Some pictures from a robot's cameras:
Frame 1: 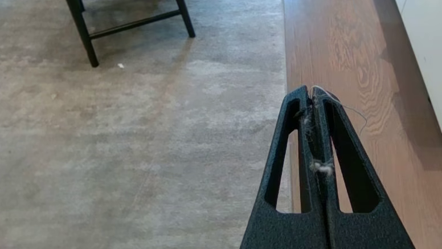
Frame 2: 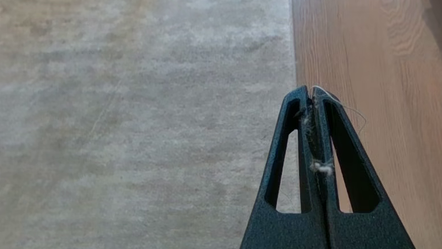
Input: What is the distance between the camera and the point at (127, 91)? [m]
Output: 0.95 metres
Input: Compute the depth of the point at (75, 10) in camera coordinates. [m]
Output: 1.15 metres
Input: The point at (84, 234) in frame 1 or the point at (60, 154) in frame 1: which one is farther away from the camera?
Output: the point at (60, 154) in frame 1
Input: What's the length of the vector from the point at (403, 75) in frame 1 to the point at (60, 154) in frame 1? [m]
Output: 1.26 metres
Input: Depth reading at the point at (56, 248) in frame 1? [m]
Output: 1.12 metres
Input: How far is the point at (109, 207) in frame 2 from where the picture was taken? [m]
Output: 0.80 metres
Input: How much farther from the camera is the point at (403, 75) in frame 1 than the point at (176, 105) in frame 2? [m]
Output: 0.43 metres
